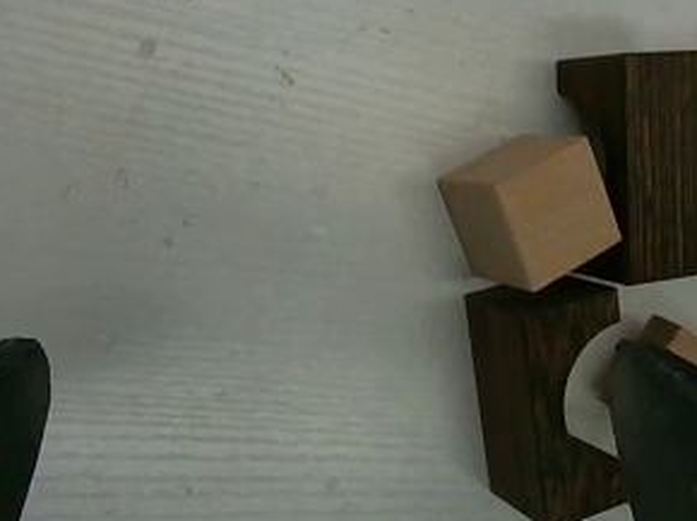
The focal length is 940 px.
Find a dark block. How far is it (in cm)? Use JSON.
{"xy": [647, 104], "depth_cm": 23.9}
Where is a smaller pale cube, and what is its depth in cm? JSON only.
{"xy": [529, 207], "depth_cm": 22.9}
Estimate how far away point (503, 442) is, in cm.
25.3
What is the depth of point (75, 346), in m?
0.218
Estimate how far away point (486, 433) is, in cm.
26.1
